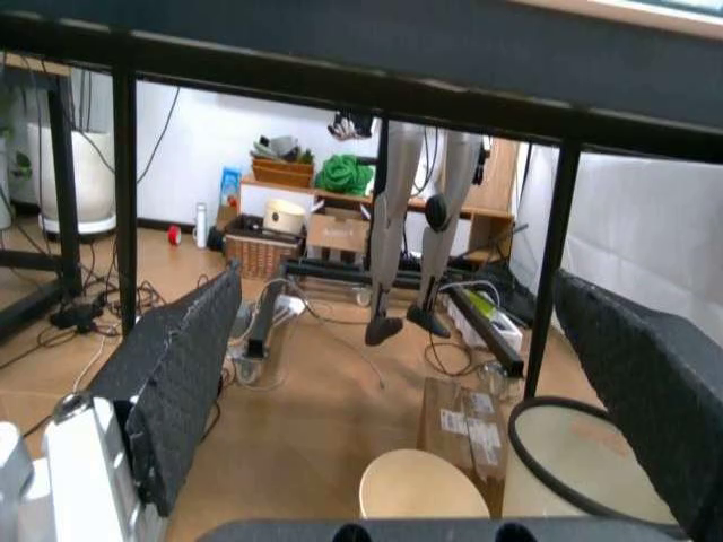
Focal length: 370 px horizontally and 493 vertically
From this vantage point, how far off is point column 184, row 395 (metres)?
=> ~0.09 m
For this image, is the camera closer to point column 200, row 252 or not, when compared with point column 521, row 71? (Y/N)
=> N
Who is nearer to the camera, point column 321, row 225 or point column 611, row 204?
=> point column 611, row 204
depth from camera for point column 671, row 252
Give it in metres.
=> ~1.39 m
